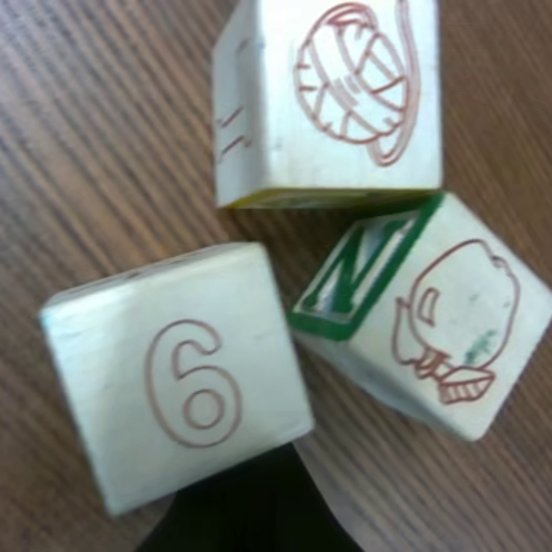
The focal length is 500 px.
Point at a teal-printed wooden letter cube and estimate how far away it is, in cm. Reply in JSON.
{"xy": [423, 312], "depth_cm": 7.6}
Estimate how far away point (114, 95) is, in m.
0.09
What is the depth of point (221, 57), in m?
0.09
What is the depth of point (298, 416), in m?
0.07
